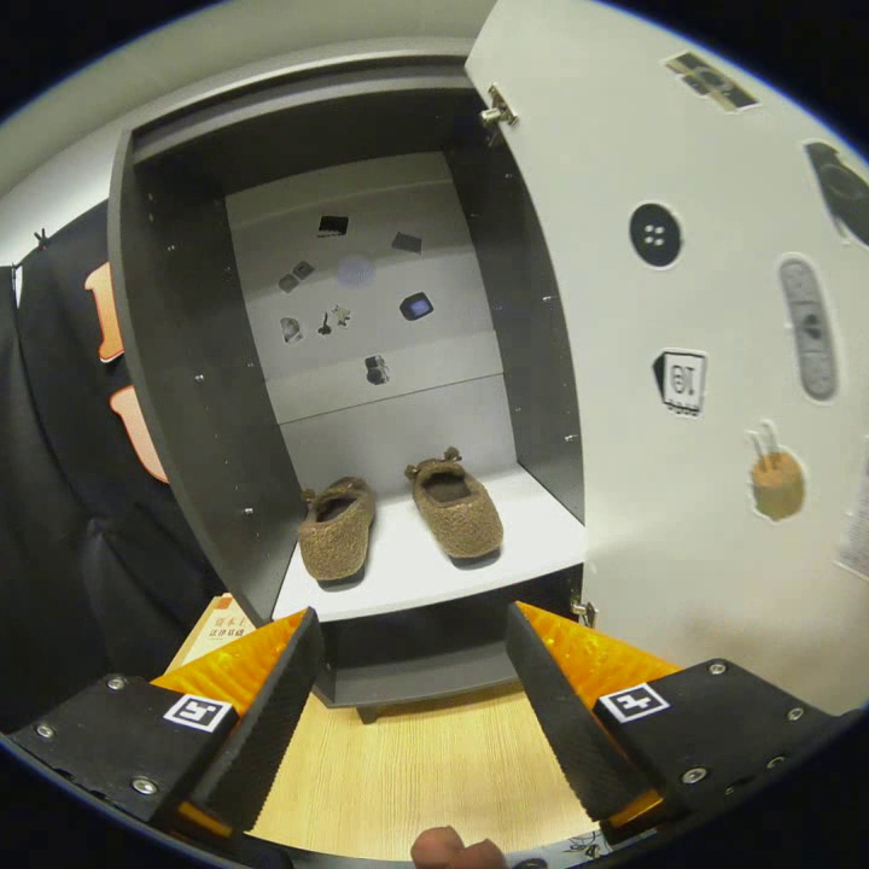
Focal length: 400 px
The brown shoe at (452,517) appears at a camera distance of 37.8 centimeters.
The brown shoe at (452,517) is roughly 6.9 centimeters across.
